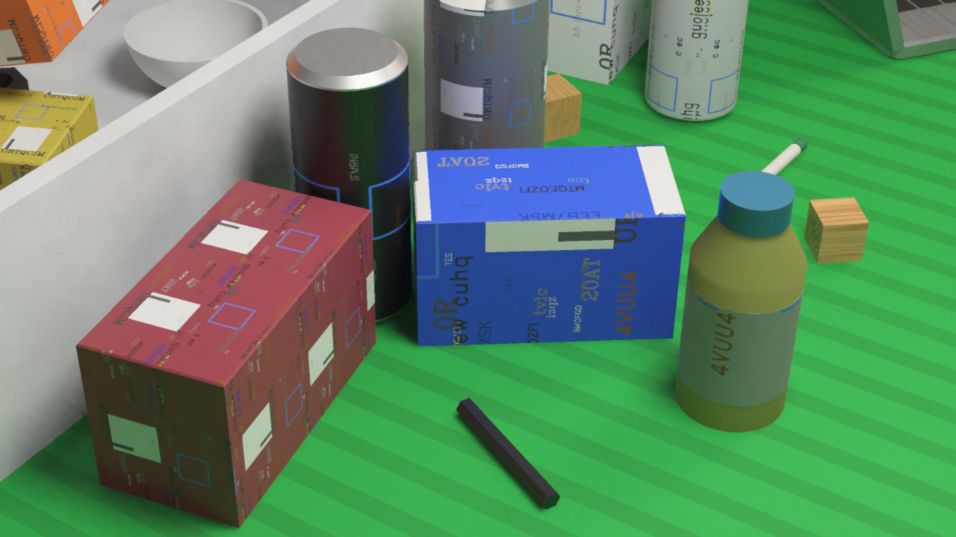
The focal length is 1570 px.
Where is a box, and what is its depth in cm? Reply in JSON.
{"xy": [230, 350], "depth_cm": 60.8}
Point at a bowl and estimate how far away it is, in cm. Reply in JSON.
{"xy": [188, 35], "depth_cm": 94.7}
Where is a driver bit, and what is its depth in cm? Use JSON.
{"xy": [508, 453], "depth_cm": 66.1}
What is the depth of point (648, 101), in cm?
90.9
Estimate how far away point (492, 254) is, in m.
0.704
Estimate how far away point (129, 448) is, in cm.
63.3
